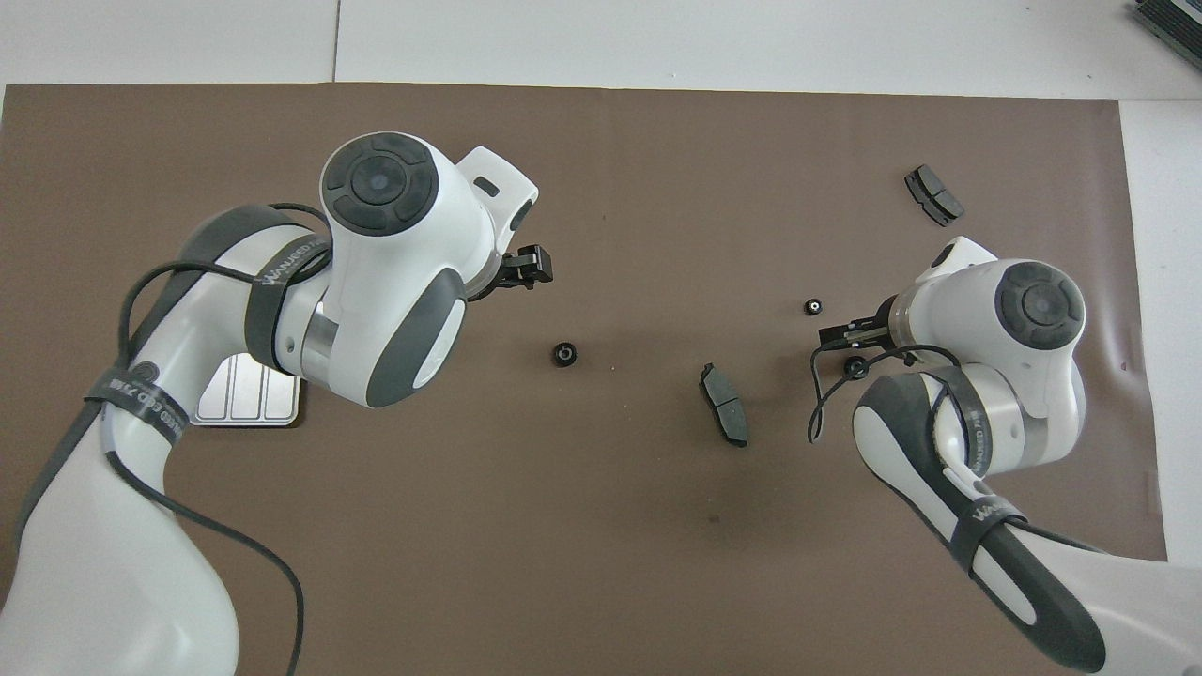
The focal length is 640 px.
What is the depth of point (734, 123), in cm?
92.6
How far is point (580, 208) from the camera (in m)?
0.902
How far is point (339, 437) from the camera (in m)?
0.856
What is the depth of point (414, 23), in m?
0.943
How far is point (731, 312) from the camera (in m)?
0.887
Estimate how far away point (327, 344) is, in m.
0.413
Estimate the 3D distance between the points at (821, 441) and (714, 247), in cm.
30.0
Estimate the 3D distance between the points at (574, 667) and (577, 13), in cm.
91.0
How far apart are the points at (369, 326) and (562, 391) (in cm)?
47.6
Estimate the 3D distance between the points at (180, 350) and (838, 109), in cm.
87.0
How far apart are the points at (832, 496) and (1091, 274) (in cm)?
48.0
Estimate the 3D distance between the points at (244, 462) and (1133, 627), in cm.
91.4
